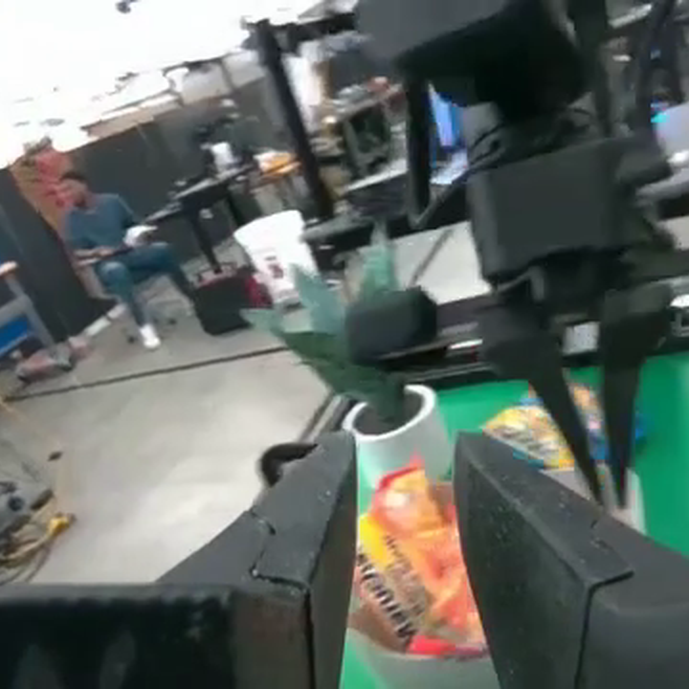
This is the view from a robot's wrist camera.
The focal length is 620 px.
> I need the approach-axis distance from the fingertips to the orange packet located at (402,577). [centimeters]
23.5 centimeters
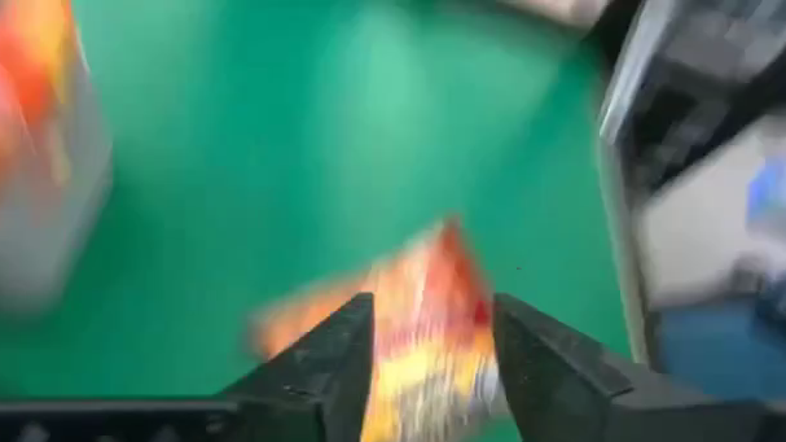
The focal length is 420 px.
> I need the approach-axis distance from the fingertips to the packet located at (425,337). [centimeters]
10.2 centimeters
